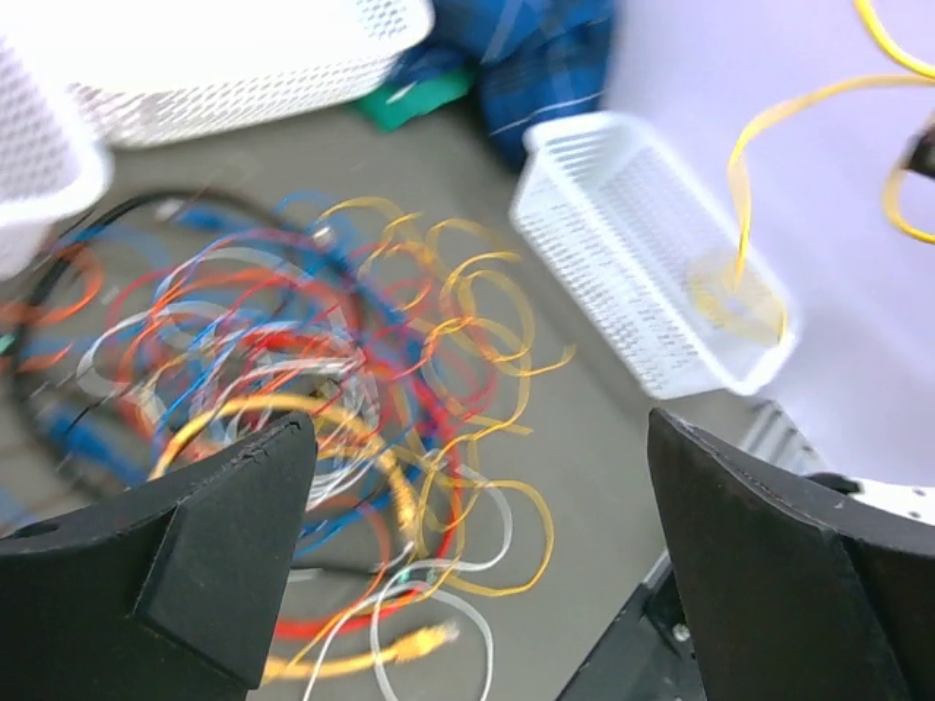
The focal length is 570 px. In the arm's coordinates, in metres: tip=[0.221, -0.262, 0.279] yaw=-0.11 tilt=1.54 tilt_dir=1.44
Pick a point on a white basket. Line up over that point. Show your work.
White basket: at (53, 167)
Where the gripper would land: (256, 624)
Offset right in the image ≈ -0.180 m
Offset up in the image ≈ 0.198 m
Image right, in the arm's axes = (cos(yaw), sin(yaw)) = (cos(-0.11), sin(-0.11)) = (0.994, -0.110)
Image up, in the arm's axes = (-sin(yaw), cos(yaw)) = (0.110, 0.994)
Move = offset right * image right + offset up * image up = -0.180 * (0.994, -0.110) + 0.198 * (0.110, 0.994) = (-0.157, 0.217) m
Target = tip + move = (0.221, -0.262) + (-0.157, 0.217) = (0.064, -0.045) m
Length of the move = sqrt((-0.157)^2 + 0.217^2) = 0.268 m
Lined up to begin with (within 0.02 m)? 0.268 >= 0.02, so no
